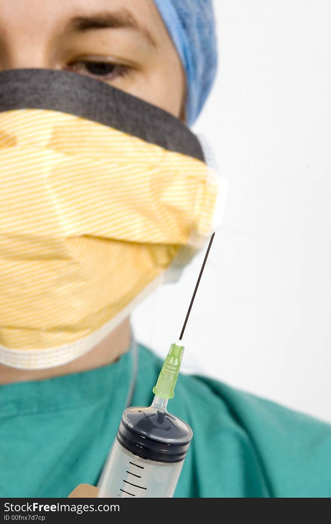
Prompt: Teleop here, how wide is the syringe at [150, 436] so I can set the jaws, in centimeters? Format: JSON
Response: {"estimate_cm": 2.6}

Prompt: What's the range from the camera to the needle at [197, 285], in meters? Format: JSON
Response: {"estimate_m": 0.300}

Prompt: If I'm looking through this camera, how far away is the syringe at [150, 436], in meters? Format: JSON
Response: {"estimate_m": 0.306}

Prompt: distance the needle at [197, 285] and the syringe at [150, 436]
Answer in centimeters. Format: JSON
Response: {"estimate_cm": 5.6}

